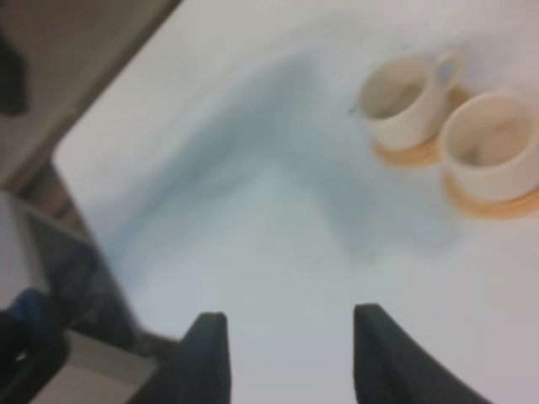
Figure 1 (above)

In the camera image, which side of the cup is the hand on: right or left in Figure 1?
left
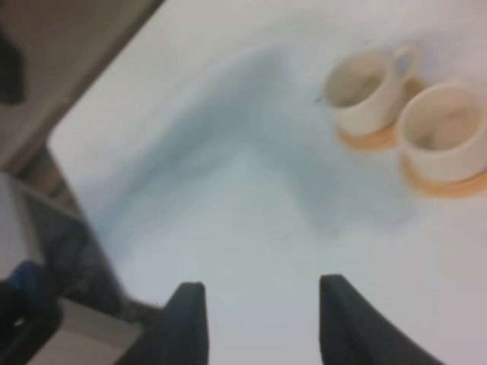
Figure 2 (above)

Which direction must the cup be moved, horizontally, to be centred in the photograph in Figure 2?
left
